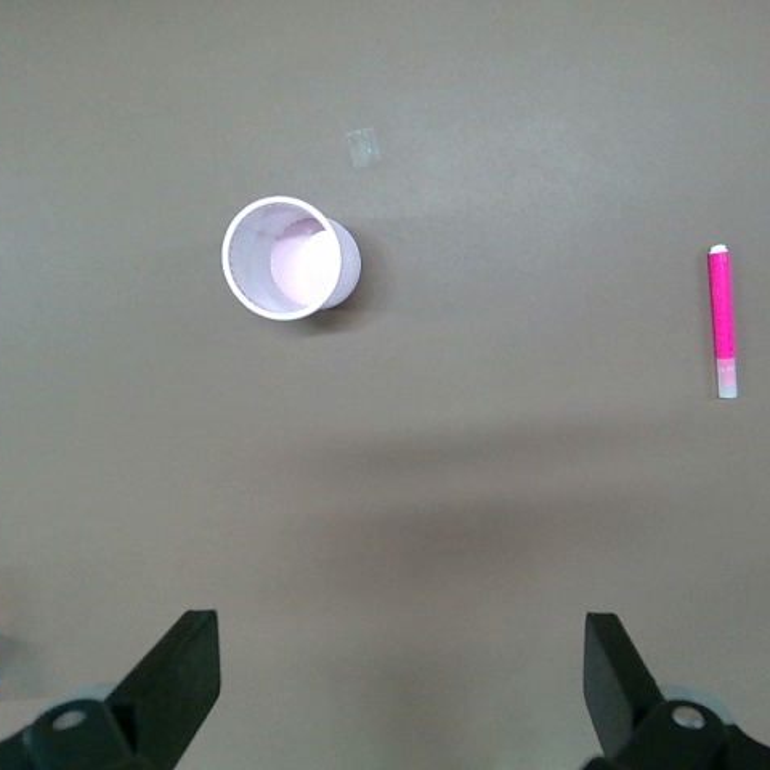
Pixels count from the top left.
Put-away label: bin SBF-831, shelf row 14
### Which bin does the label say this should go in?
SBF-831

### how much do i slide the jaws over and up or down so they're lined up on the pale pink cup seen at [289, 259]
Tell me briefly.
The offset is 126 mm left and 145 mm up.

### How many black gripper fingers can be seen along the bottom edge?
Two

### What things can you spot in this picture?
I can see a white cup, a pink marker, a small clear piece that looks like tape, a grey surface and two black gripper fingers.

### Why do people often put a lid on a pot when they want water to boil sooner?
A lid traps heat and steam, so the water warms up faster.

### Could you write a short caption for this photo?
A white cup and a bright pink marker rest on a plain grey surface in front of a robot gripper.

